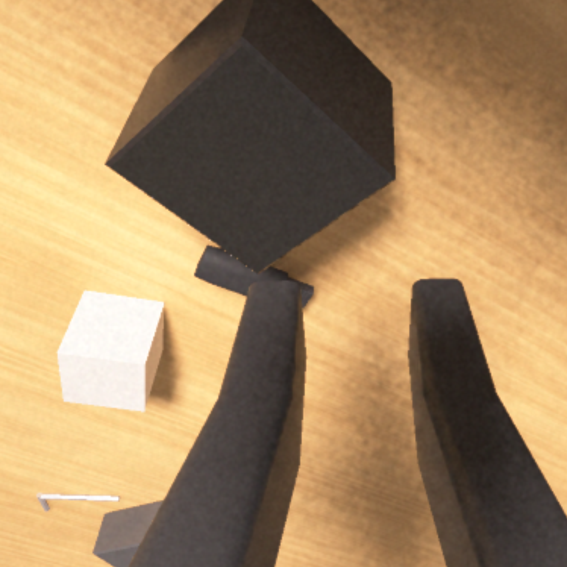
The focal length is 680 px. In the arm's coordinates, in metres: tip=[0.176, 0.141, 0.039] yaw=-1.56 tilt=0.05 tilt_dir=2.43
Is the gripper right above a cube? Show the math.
Cube: at (111, 350)
Where the gripper would land: (364, 28)
Offset right in the picture ≈ -0.097 m
Offset up in the picture ≈ -0.119 m
Picture right, in the arm's axes = (cos(yaw), sin(yaw)) = (cos(-1.56), sin(-1.56)) = (0.011, -1.000)
Picture up, in the arm's axes = (-sin(yaw), cos(yaw)) = (1.000, 0.011)
Move = offset right · picture right + offset up · picture up = -0.097 · (0.011, -1.000) + (-0.119) · (1.000, 0.011) = (-0.120, 0.096) m
Goal = tip + move = (0.176, 0.141) + (-0.120, 0.096) = (0.056, 0.237) m
Distance to move = √((-0.120)² + 0.096²) = 0.154 m
Lined up (within 0.02 m)? 0.154 ≥ 0.02, so no
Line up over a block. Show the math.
Block: at (261, 123)
Where the gripper would land: (364, 28)
Offset right in the picture ≈ -0.024 m
Offset up in the picture ≈ 0.000 m
Picture right, in the arm's axes = (cos(yaw), sin(yaw)) = (cos(-1.56), sin(-1.56)) = (0.011, -1.000)
Picture up, in the arm's axes = (-sin(yaw), cos(yaw)) = (1.000, 0.011)
Move = offset right · picture right + offset up · picture up = -0.024 · (0.011, -1.000) + 0.000 · (1.000, 0.011) = (0.000, 0.024) m
Goal = tip + move = (0.176, 0.141) + (0.000, 0.024) = (0.176, 0.165) m
Distance to move = √(0.000² + 0.024²) = 0.024 m
Already lined up (within 0.02 m)? 0.024 ≥ 0.02, so no
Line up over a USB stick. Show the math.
USB stick: at (238, 275)
Where the gripper would land: (364, 28)
Offset right in the picture ≈ -0.048 m
Offset up in the picture ≈ -0.095 m
Picture right, in the arm's axes = (cos(yaw), sin(yaw)) = (cos(-1.56), sin(-1.56)) = (0.011, -1.000)
Picture up, in the arm's axes = (-sin(yaw), cos(yaw)) = (1.000, 0.011)
Move = offset right · picture right + offset up · picture up = -0.048 · (0.011, -1.000) + (-0.095) · (1.000, 0.011) = (-0.096, 0.047) m
Goal = tip + move = (0.176, 0.141) + (-0.096, 0.047) = (0.080, 0.188) m
Distance to move = √((-0.096)² + 0.047²) = 0.107 m
Already lined up (within 0.02 m)? 0.107 ≥ 0.02, so no
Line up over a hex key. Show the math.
Hex key: at (73, 498)
Where the gripper would land: (364, 28)
Offset right in the picture ≈ -0.167 m
Offset up in the picture ≈ -0.286 m
Picture right, in the arm's axes = (cos(yaw), sin(yaw)) = (cos(-1.56), sin(-1.56)) = (0.011, -1.000)
Picture up, in the arm's axes = (-sin(yaw), cos(yaw)) = (1.000, 0.011)
Move = offset right · picture right + offset up · picture up = -0.167 · (0.011, -1.000) + (-0.286) · (1.000, 0.011) = (-0.288, 0.164) m
Goal = tip + move = (0.176, 0.141) + (-0.288, 0.164) = (-0.112, 0.305) m
Distance to move = √((-0.288)² + 0.164²) = 0.331 m
Already lined up (within 0.02 m)? 0.331 ≥ 0.02, so no
